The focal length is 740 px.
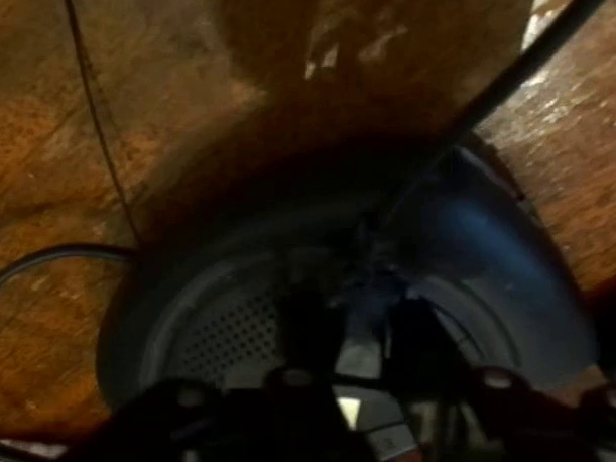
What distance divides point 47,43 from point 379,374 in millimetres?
125

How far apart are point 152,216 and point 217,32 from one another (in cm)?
6.1

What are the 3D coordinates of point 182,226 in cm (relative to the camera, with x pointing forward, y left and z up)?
(19.4, 3.3, 0.1)

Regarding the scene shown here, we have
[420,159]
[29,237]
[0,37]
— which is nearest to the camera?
[420,159]

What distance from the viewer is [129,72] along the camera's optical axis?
20.3cm

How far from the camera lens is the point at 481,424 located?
0.383 feet

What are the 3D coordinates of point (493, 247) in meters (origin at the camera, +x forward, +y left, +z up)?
(0.185, -0.044, -0.004)

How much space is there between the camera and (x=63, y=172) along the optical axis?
8.61 inches

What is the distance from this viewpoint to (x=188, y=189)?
222mm

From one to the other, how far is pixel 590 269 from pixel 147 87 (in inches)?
5.66

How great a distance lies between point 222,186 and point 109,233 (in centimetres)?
4.0

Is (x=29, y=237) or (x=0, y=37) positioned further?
(x=29, y=237)

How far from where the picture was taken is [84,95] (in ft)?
0.678

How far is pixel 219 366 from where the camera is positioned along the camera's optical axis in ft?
0.631

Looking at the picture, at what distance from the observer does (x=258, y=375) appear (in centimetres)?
19.2

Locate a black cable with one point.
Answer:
(574, 20)

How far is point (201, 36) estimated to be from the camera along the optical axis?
19.9 centimetres

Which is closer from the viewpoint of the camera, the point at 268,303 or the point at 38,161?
the point at 268,303
